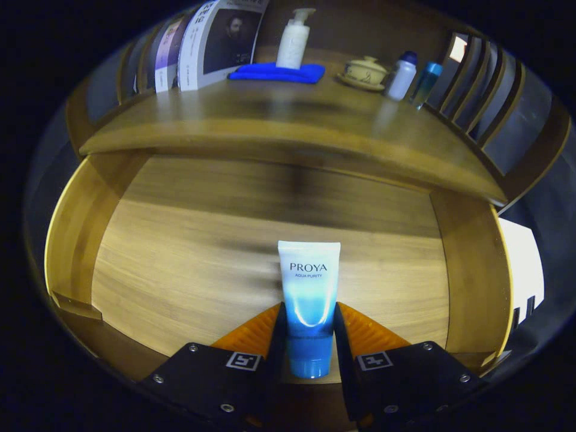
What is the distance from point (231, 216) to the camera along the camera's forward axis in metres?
0.215

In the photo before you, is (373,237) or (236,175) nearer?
(373,237)

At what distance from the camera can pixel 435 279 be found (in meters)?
0.194

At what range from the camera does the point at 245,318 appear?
16.5 cm

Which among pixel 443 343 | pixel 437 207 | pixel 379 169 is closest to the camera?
pixel 379 169

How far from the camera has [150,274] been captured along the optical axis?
0.568 feet

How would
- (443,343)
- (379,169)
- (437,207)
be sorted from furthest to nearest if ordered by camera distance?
(437,207) → (443,343) → (379,169)

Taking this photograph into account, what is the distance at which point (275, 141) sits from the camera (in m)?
0.115

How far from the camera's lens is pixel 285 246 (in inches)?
4.76

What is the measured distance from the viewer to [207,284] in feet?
0.583

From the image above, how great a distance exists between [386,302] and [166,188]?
0.317 meters

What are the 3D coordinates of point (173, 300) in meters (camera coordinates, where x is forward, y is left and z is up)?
(0.163, 0.125, -0.099)

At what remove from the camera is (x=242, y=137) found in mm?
115

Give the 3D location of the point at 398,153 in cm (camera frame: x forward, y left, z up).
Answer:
(12.2, -8.0, 5.4)

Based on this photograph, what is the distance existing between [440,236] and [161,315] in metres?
0.383

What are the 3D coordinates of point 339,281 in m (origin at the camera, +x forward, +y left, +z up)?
(0.191, -0.053, -0.078)

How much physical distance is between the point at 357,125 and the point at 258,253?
0.168 metres

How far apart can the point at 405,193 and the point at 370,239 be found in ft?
0.366

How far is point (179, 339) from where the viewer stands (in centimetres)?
14.1

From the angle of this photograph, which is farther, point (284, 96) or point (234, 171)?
point (234, 171)

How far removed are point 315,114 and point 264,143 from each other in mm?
68

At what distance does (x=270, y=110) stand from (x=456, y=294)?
0.320 metres
